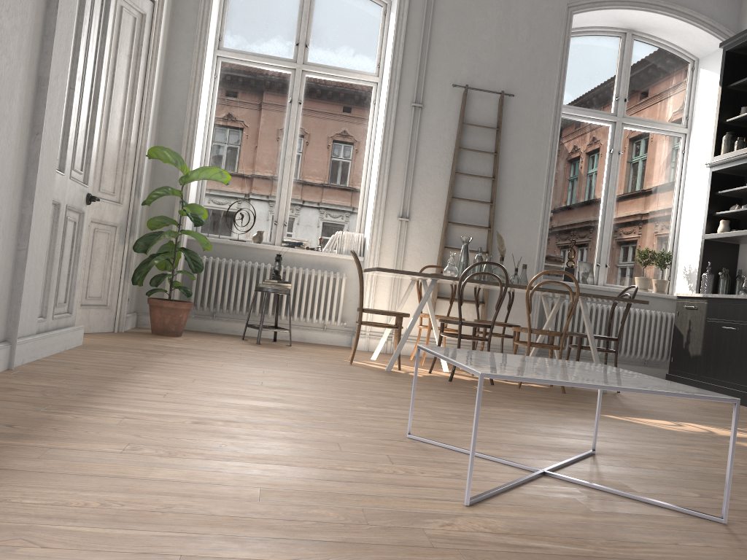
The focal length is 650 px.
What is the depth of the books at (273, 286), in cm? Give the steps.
Endpoints: (259, 284), (291, 287)
Real size: about 30.2 cm
Apparent size = sqrt((291 - 259)^2 + (287 - 284)^2) = 32 px
Depth = focal length * real size / apparent size = 650 * 30.2 / 32 = 613.4 cm
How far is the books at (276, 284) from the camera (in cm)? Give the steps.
Endpoints: (261, 283), (291, 287)
Real size: about 28.8 cm
Apparent size = sqrt((291 - 261)^2 + (287 - 283)^2) = 30 px
Depth = focal length * real size / apparent size = 650 * 28.8 / 30 = 624.0 cm
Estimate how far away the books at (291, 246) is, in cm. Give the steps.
Endpoints: (281, 245), (305, 247)
Real size: about 25.1 cm
Apparent size = sqrt((305 - 281)^2 + (247 - 245)^2) = 24 px
Depth = focal length * real size / apparent size = 650 * 25.1 / 24 = 679.8 cm
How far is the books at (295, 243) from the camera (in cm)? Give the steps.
Endpoints: (281, 243), (306, 244)
Real size: about 26.1 cm
Apparent size = sqrt((306 - 281)^2 + (244 - 243)^2) = 25 px
Depth = focal length * real size / apparent size = 650 * 26.1 / 25 = 678.6 cm
